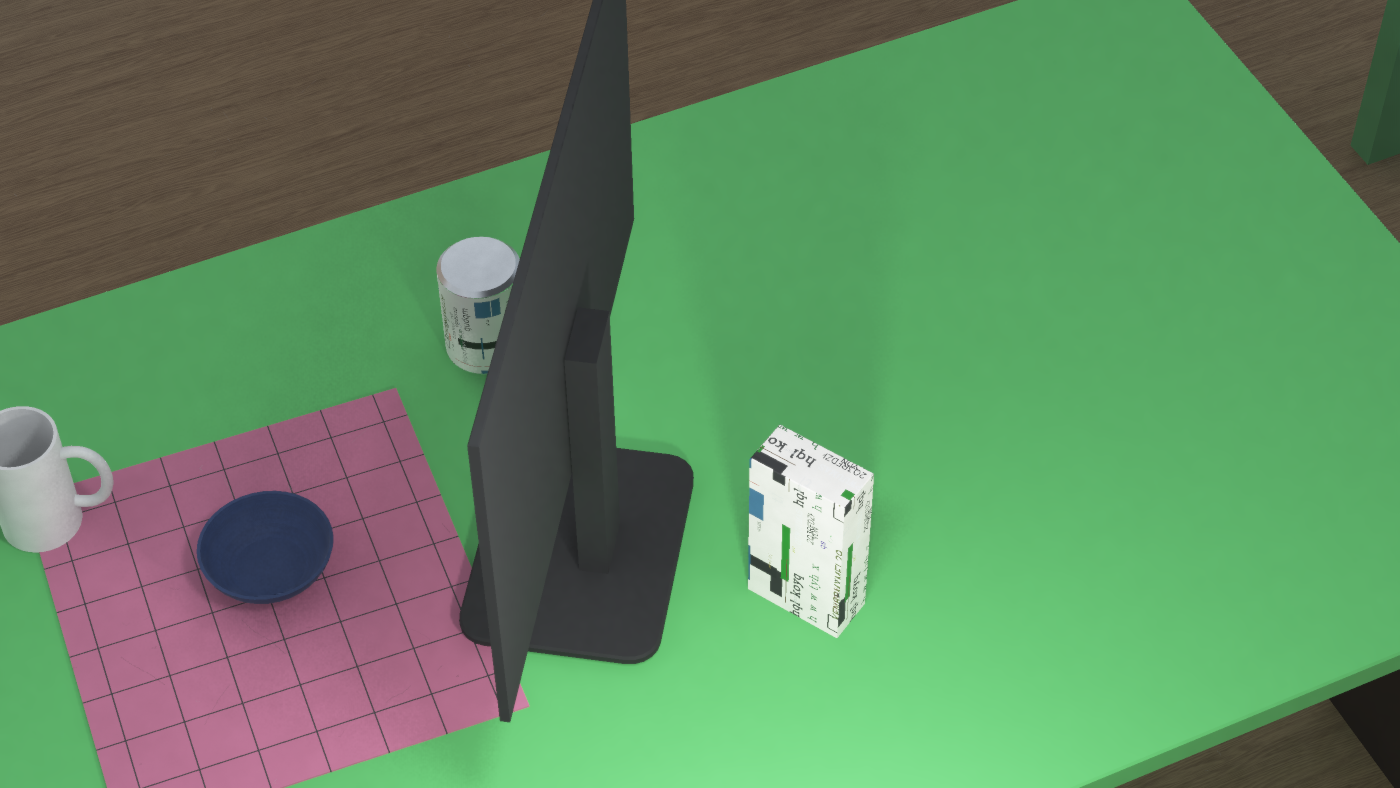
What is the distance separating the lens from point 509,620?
1.896 meters

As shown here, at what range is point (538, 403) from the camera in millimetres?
1910

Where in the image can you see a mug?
[41, 481]

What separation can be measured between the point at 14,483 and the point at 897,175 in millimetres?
886

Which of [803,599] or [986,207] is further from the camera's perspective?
[986,207]

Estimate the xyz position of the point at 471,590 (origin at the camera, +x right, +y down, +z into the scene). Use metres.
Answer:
(-0.191, 0.165, 2.186)

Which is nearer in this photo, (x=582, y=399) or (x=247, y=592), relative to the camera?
(x=582, y=399)

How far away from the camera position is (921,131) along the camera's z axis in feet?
8.387

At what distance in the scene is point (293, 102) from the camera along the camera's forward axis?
383.9 cm

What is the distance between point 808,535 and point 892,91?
2.169 ft

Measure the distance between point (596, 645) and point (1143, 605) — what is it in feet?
1.507

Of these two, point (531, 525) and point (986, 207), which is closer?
point (531, 525)

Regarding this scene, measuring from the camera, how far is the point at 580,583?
2.190 metres

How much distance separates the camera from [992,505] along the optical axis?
2256 mm

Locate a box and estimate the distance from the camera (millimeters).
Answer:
(809, 530), 2083 millimeters

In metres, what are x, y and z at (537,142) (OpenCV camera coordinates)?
(-0.235, -0.364, 3.781)

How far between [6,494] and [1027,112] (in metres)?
1.050

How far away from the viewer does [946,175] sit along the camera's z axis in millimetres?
2517

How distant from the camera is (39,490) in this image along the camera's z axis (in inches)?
85.47
